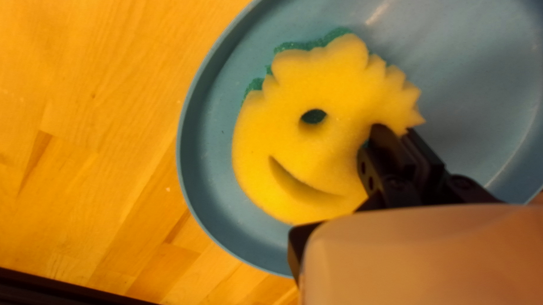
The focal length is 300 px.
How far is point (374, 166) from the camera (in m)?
0.130
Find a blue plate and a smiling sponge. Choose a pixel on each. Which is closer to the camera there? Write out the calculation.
Blue plate: at (462, 43), depth ≈ 16.9 cm
Smiling sponge: at (331, 91), depth ≈ 13.8 cm
Compare the depths: 13.8 < 16.9
Closer: smiling sponge
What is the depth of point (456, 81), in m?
0.182
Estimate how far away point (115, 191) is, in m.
0.213
